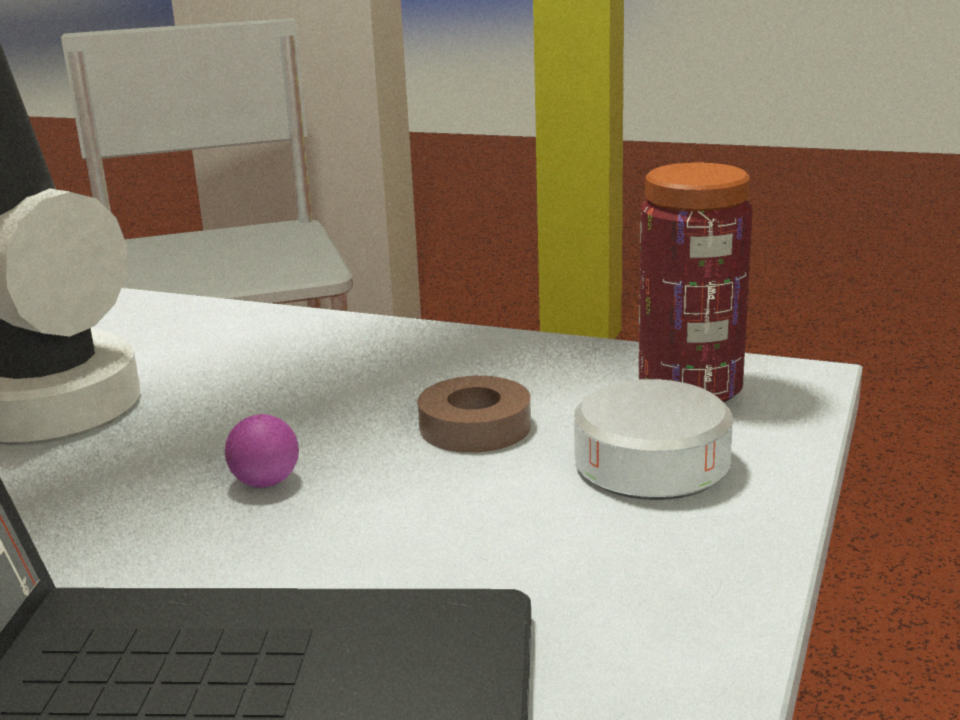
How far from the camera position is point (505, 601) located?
49.7cm

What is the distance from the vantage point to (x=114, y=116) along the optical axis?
2113 millimetres

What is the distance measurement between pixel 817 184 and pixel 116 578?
3976mm

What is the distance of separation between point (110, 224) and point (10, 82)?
0.098 m

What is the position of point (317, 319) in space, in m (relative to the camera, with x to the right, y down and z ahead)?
(-0.123, -0.031, 0.867)

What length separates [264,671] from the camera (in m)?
0.457

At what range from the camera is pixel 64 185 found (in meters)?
4.657

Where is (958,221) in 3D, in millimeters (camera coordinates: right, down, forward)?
(1545, -447, 3686)

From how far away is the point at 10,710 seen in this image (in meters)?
0.442

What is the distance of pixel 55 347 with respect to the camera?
27.23 inches

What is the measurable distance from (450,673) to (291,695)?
0.063 metres

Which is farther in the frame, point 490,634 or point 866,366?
point 866,366

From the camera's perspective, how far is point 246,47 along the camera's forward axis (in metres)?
2.133

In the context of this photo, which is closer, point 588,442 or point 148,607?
point 148,607

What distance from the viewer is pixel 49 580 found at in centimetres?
52.0

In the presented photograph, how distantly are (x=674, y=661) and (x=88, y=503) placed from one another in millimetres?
329

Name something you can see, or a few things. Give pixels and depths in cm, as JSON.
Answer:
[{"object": "ball", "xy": [261, 450], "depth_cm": 60.3}, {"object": "jar", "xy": [695, 276], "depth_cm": 65.7}]

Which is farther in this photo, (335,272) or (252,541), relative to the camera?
(335,272)
